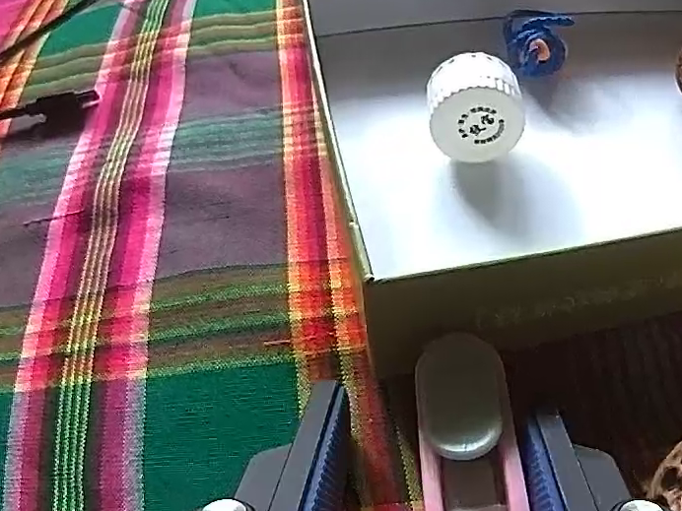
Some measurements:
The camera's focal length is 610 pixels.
<question>Would turning the camera left swing it away from or toward the white round gadget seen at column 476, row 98?</question>
<answer>away from</answer>
<question>Someone facing the camera is told to glance toward the white round gadget. With 12 o'clock straight ahead, should they glance nearer 9 o'clock or 3 o'clock?</question>
<answer>9 o'clock</answer>
<question>To slide the box seen at column 629, row 205 toward the centre of the photo, which side of it should I push, left or right?</question>
<answer>right</answer>
<question>Would someone who claims the box seen at column 629, row 205 lies right of the image centre be mistaken?</question>
<answer>no</answer>
